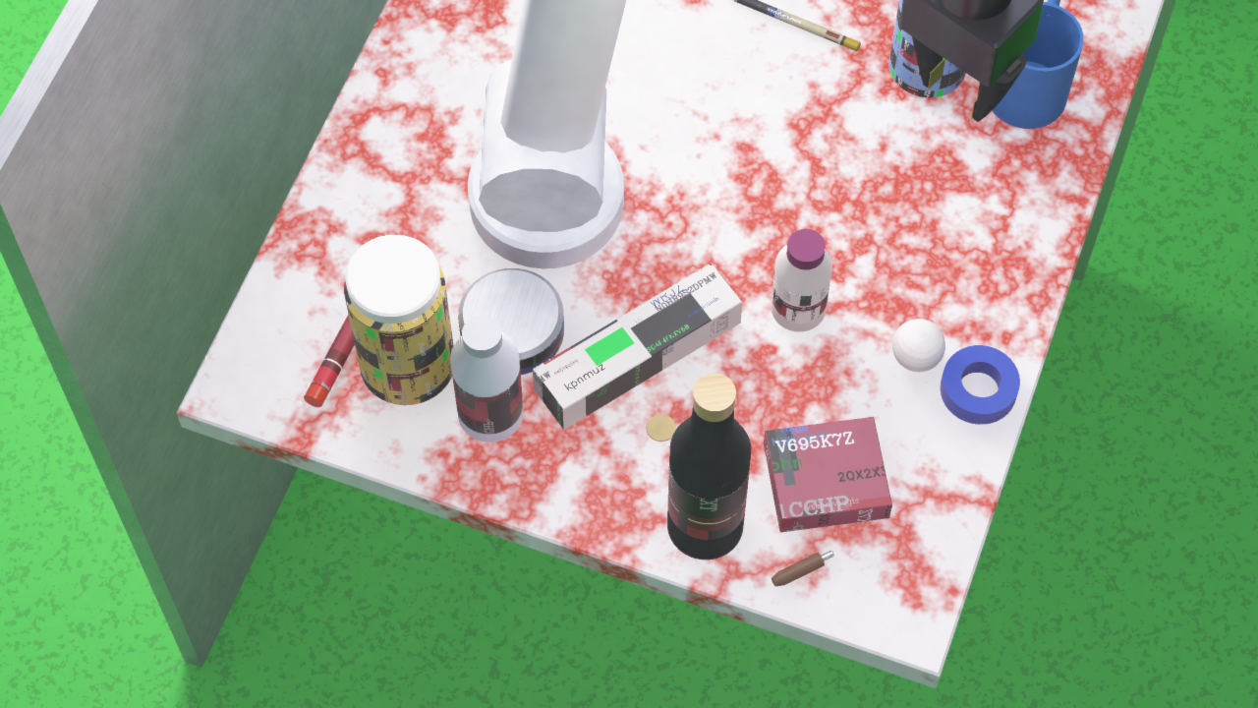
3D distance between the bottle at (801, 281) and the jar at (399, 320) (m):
0.3
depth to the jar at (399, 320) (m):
1.9
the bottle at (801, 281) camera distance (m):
1.9
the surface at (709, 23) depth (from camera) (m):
2.2
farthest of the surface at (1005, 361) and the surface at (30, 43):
surface at (30, 43)
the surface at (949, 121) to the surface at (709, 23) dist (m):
0.2
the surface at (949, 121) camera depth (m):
2.1
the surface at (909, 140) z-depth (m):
2.1
